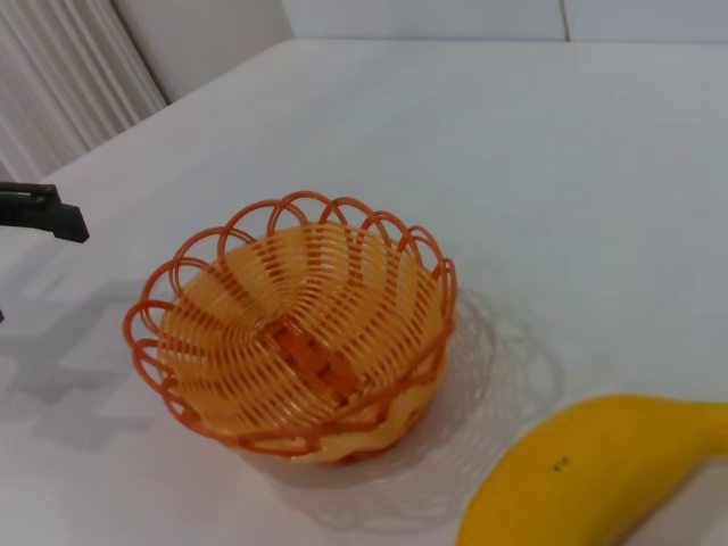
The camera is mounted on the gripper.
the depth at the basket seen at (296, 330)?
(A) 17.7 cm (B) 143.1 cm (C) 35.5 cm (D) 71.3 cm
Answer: C
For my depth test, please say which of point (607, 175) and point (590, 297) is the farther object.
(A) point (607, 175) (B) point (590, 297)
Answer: A
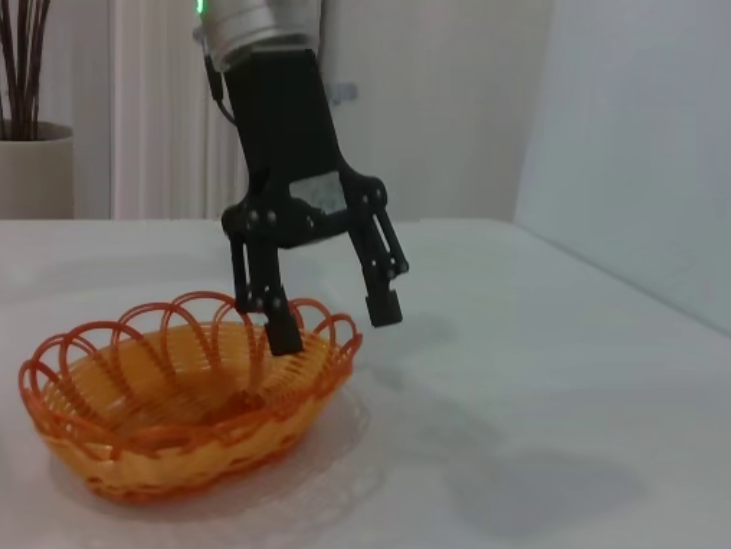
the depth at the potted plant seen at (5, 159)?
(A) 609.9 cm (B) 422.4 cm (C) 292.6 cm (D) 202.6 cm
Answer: D
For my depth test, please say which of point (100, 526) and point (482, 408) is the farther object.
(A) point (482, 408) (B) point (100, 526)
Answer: A
